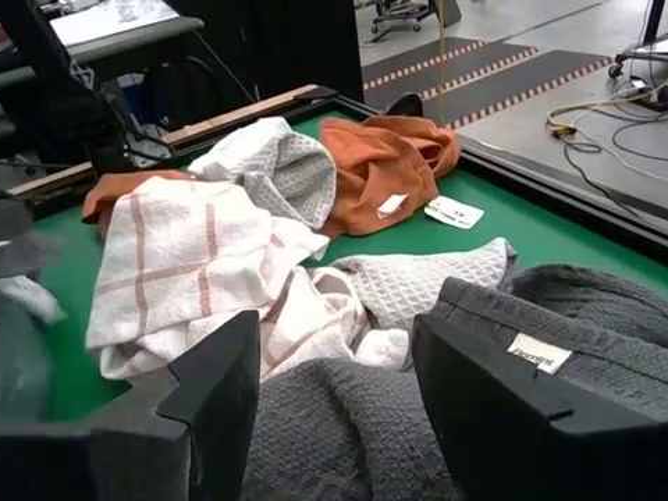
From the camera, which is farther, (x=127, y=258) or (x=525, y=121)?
(x=525, y=121)

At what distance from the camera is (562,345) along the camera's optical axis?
208 mm

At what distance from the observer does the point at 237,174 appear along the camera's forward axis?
41.8cm

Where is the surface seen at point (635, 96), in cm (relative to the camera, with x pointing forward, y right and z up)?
(256.4, 162.1, 83.2)

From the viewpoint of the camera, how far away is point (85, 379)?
0.352 metres

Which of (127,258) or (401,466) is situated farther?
(127,258)

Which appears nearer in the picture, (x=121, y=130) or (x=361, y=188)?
(x=361, y=188)

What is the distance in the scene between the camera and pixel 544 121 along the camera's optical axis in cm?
255.6

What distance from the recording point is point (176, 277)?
29.9 cm

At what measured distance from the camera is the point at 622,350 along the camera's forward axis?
191 millimetres

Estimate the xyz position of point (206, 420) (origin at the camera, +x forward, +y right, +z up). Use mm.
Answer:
(62, -18, -24)

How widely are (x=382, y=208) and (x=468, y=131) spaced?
92.89 inches

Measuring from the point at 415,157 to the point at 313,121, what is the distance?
312mm

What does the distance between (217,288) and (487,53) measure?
392.8 cm

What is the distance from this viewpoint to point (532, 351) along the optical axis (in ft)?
0.698

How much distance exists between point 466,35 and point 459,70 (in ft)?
3.084

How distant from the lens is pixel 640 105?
253.3 cm

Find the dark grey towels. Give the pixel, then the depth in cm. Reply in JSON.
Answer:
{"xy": [348, 416], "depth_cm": 14.5}
